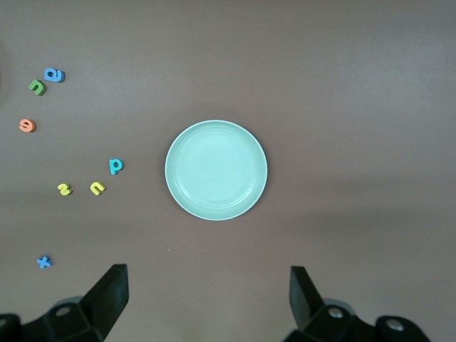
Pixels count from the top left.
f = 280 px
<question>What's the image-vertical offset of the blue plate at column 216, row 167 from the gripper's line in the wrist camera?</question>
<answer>2.4 cm up</answer>
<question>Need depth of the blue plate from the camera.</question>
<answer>approx. 55.4 cm</answer>
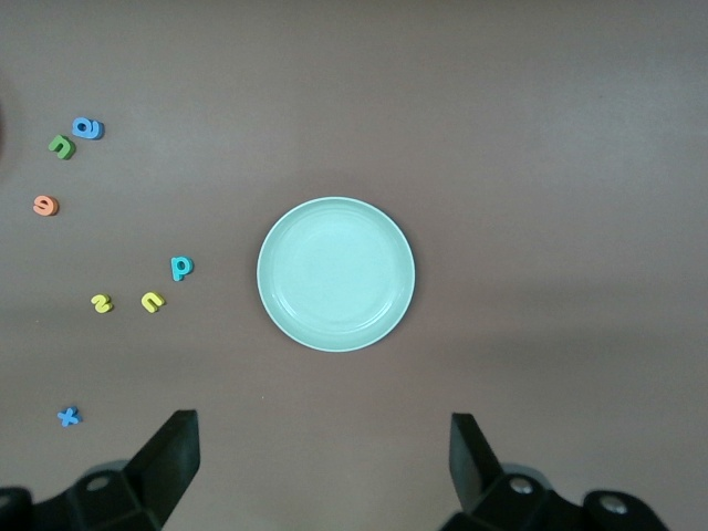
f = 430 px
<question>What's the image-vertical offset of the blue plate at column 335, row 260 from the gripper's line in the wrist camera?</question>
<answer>2.3 cm up</answer>
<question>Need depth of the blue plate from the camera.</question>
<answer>approx. 55.6 cm</answer>
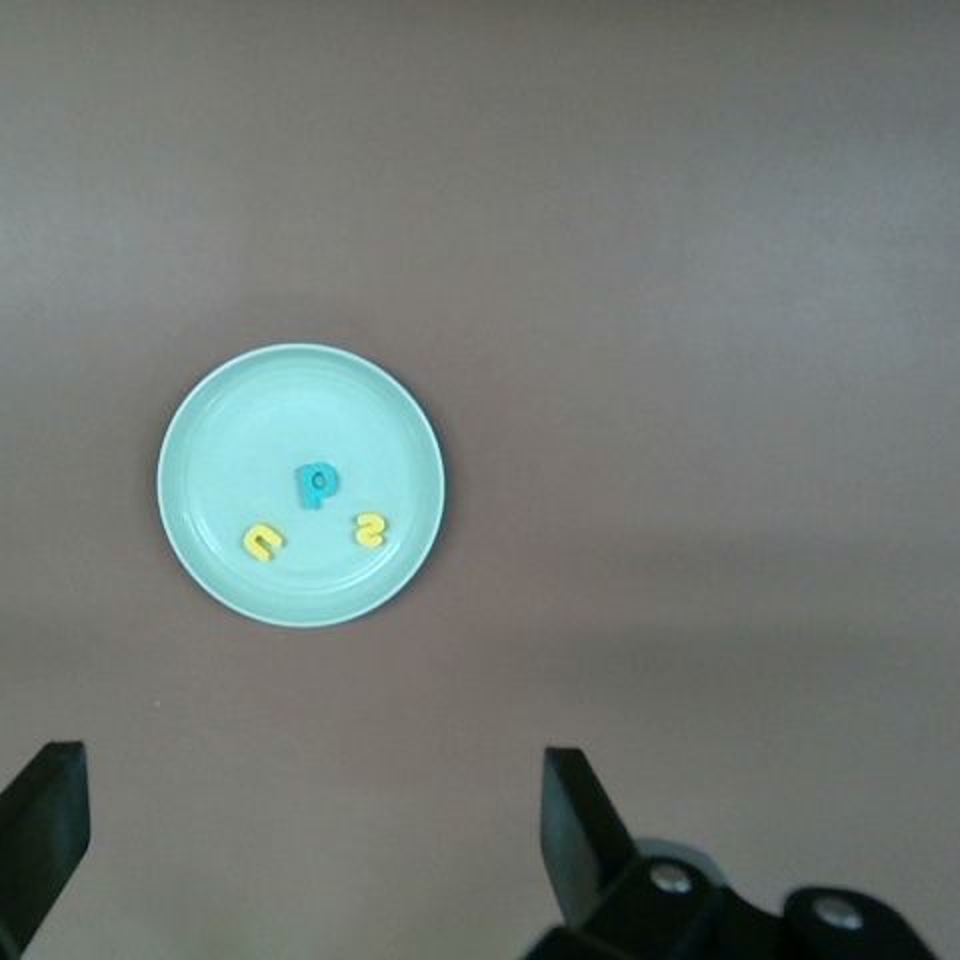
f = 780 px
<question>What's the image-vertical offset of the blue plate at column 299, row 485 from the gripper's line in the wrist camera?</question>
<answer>1.3 cm up</answer>
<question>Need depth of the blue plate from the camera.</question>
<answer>approx. 55.4 cm</answer>
